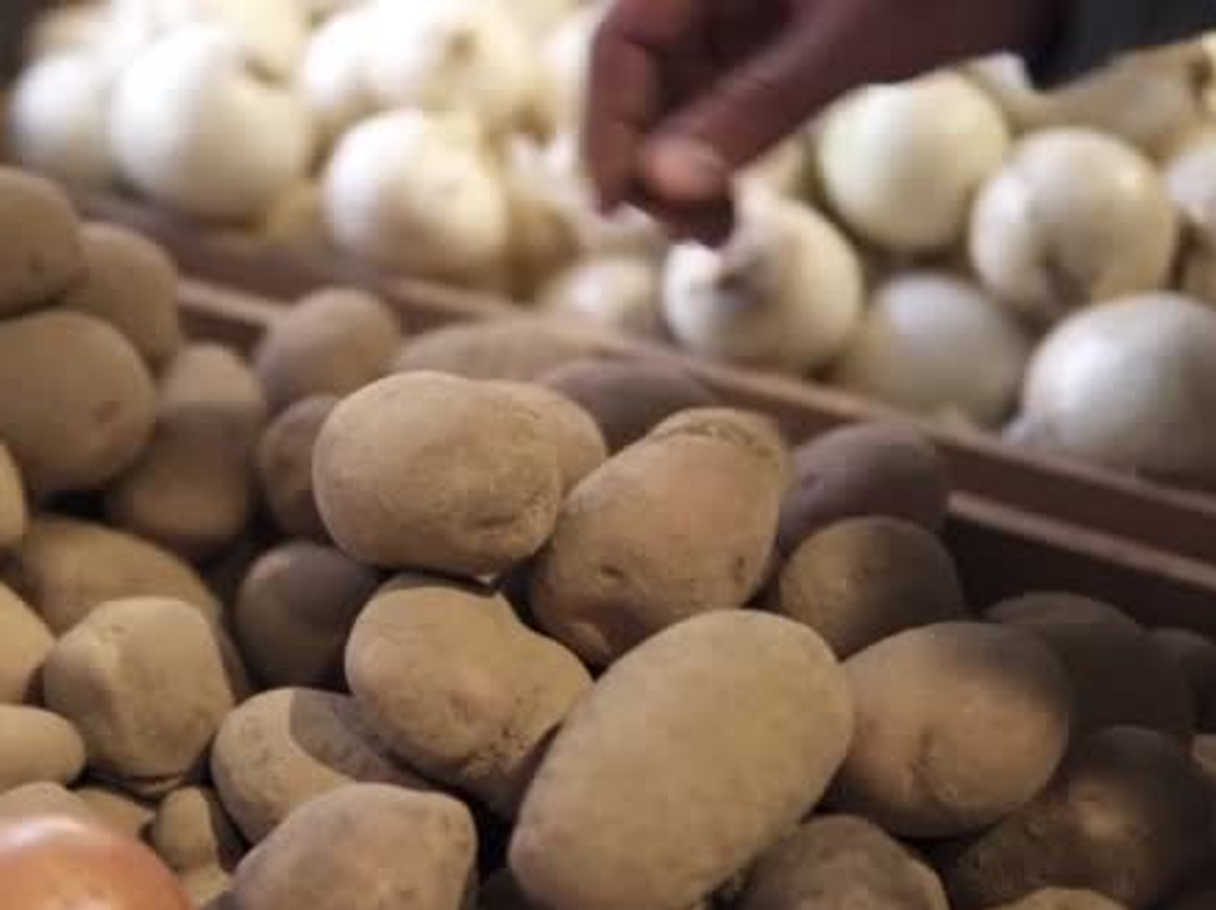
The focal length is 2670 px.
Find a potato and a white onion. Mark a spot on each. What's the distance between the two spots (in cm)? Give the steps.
Potato: at (685, 769), depth ≈ 71.3 cm
White onion: at (1072, 224), depth ≈ 108.4 cm
Difference in the image plane ≈ 27.0 cm
Depth difference = 108.4 − 71.3 = 37.1 cm
Straight-line distance = √(difference in the image plane² + depth difference²) = √(27.0² + 37.1²) = 45.9 cm
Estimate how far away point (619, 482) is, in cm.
79.0
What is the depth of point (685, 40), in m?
0.915
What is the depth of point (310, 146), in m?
1.278
